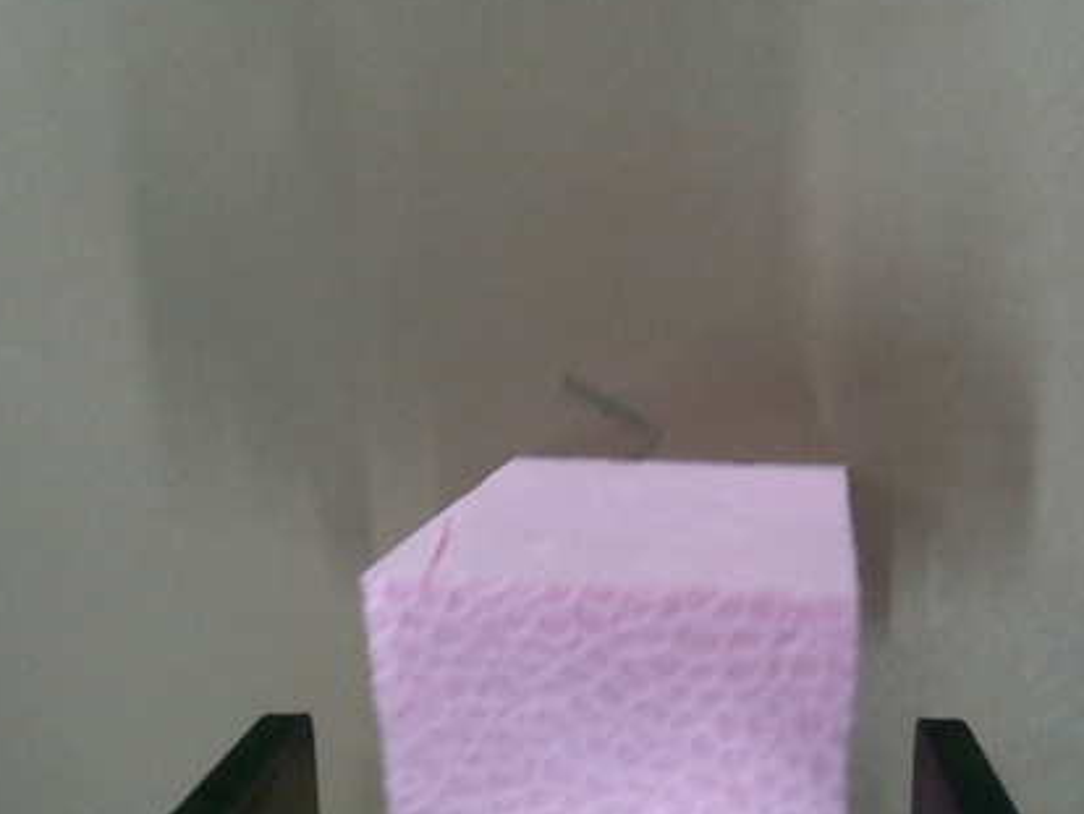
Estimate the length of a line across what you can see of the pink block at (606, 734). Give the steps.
True span ≈ 5.6 cm
Opposite edges: (383, 734), (847, 734)
Span in the image = 847 - 383 = 464 px
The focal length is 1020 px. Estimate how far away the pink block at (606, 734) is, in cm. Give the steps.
Distance from the camera = focal length × true span / span in the image = 1020 × 5.6 / 464 = 12.3 cm
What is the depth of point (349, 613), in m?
0.195
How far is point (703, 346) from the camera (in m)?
0.175
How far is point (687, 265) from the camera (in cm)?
17.3
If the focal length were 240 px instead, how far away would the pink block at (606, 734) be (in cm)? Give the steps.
Distance from the camera = focal length × true span / span in the image = 240 × 5.6 / 464 = 2.9 cm
